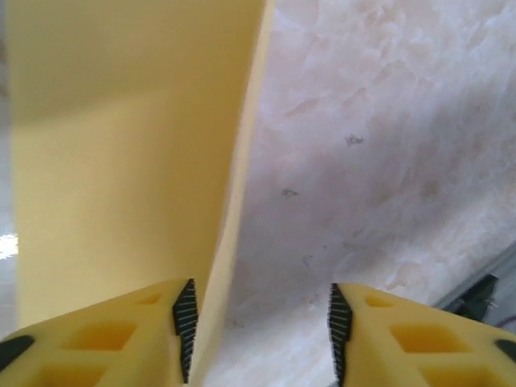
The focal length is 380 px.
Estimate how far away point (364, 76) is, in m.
0.213
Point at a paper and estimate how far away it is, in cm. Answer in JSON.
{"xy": [134, 28], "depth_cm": 13.2}
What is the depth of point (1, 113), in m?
0.117
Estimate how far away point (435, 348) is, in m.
0.070
